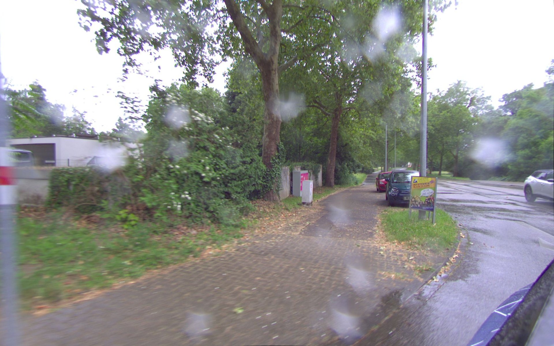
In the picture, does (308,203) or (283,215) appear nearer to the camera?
(283,215)

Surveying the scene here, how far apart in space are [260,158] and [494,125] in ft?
179

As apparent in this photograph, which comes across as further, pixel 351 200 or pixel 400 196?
pixel 351 200

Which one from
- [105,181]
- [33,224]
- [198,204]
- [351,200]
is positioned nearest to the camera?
[33,224]

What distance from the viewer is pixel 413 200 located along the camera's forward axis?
799cm

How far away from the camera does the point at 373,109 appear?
2735cm

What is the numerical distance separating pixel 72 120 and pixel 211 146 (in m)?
3.03

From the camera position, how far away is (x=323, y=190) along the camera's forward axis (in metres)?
22.5

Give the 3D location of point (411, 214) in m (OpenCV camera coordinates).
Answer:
(3.78, 1.18, 7.81)

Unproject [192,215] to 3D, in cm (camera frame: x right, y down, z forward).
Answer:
(-194, 105, 687)

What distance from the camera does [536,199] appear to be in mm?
13788

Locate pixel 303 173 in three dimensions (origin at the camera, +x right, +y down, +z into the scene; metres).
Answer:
(1.86, 0.22, 17.86)

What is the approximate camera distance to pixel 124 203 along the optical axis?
5749mm

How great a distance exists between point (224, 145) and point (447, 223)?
20.5 feet

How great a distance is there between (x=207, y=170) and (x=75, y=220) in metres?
2.91

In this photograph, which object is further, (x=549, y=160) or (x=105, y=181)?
(x=549, y=160)

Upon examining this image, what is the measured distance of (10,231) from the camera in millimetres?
4711

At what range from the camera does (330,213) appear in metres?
9.68

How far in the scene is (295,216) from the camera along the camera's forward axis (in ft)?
29.2

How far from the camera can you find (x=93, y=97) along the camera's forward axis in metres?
6.11

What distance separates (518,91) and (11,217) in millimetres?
83883

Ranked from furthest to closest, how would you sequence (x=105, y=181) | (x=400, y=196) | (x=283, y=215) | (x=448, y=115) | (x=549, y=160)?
(x=448, y=115) → (x=549, y=160) → (x=400, y=196) → (x=283, y=215) → (x=105, y=181)

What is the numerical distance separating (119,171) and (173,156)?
3.85 feet
